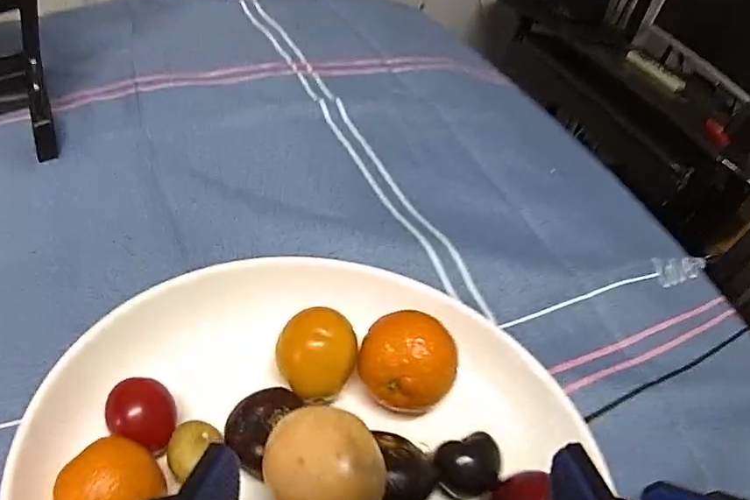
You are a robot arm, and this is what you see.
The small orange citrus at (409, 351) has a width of 4 cm.
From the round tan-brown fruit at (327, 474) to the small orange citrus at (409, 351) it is 8 cm.
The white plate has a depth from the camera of 24 cm.
